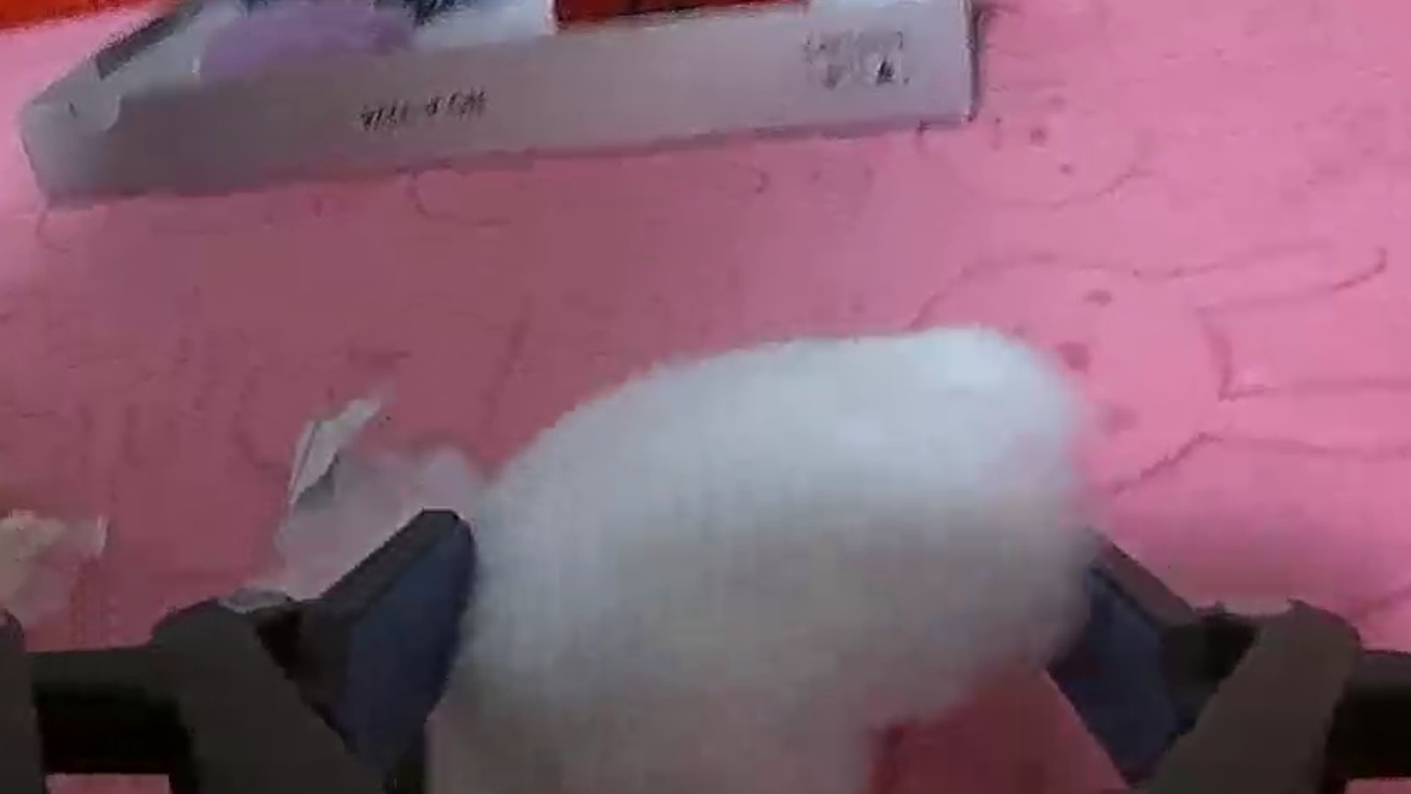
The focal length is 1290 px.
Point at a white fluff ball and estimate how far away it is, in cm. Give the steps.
Location: (783, 514)
Edges: (462, 640), (1085, 585)
Apparent size = sqrt((1085 - 462)^2 + (640 - 585)^2) = 625 px
Physical size: about 6.0 cm
Distance from the camera = focal length * physical size / apparent size = 1290 * 6.0 / 625 = 12.4 cm
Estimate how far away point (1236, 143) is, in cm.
30.9
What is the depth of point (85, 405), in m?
0.262
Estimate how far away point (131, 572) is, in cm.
20.7
